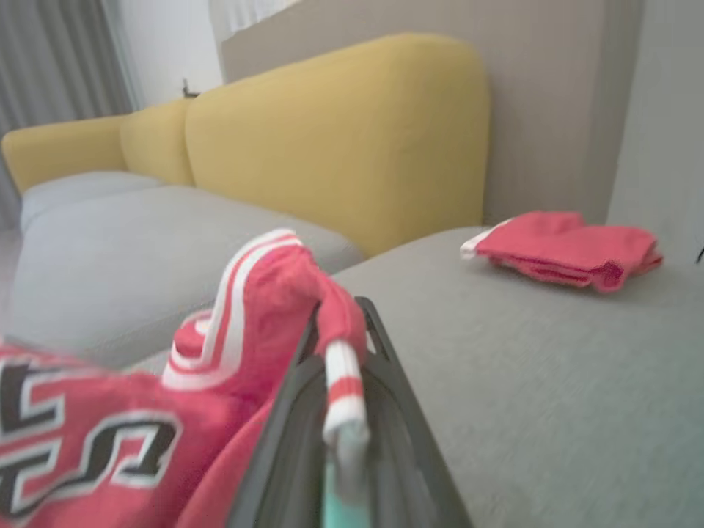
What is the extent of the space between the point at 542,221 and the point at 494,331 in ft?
0.634

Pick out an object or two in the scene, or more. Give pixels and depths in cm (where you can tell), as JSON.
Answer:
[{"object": "yellow backrest", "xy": [349, 140], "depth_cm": 69.6}, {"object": "striped hem", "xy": [338, 367]}]

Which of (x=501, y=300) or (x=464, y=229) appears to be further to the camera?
(x=464, y=229)

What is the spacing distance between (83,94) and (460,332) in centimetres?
351.9

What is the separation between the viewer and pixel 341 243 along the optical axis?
0.653 m

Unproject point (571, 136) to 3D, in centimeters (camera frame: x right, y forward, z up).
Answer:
(41.1, 68.1, 24.0)

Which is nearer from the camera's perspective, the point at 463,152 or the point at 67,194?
the point at 463,152

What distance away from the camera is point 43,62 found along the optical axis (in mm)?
2495

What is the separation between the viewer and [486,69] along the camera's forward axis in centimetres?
75.6

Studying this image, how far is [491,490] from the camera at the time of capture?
0.545 ft

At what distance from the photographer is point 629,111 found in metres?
0.794

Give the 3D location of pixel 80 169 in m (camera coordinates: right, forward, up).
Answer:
(-1.665, 2.131, 0.580)

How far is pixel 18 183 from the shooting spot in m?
2.022

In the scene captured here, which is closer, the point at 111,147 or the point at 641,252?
the point at 641,252

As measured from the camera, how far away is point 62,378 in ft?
0.362

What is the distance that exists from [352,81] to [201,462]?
0.684 m

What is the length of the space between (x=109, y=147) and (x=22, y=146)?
454 millimetres

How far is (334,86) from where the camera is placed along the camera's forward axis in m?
0.702
